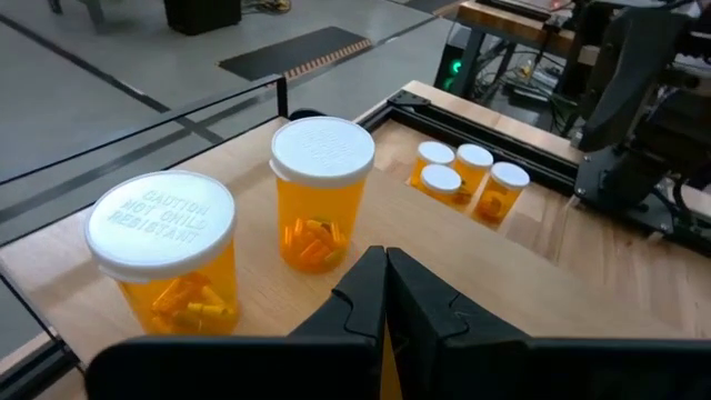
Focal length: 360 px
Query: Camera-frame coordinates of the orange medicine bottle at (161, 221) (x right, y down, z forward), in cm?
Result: (-5.7, 0.5, 10.5)
